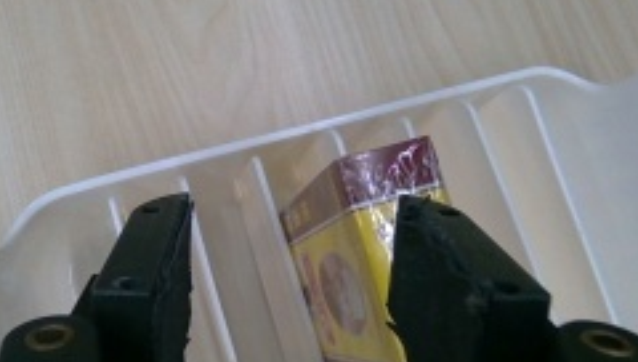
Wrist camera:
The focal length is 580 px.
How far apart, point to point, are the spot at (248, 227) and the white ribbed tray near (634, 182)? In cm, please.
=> 14.8 cm.
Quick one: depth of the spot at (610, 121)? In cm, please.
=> 23.5 cm.
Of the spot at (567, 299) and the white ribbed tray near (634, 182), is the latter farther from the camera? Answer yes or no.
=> No.
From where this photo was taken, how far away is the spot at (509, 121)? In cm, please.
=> 26.0 cm.
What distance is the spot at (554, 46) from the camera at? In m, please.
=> 0.308 m.
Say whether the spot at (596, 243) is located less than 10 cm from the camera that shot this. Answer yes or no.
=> No.
